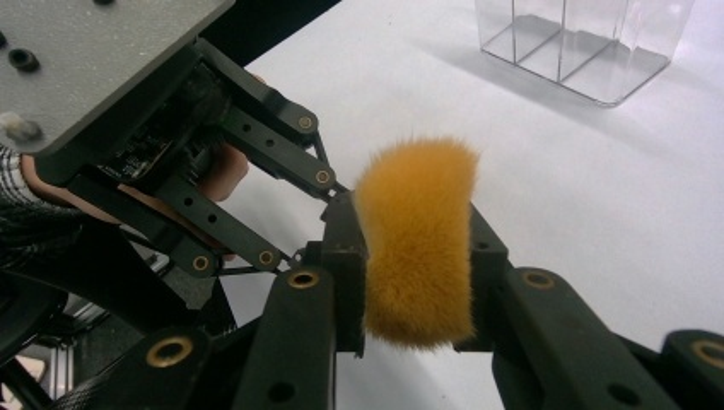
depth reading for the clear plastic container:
22.3 centimeters
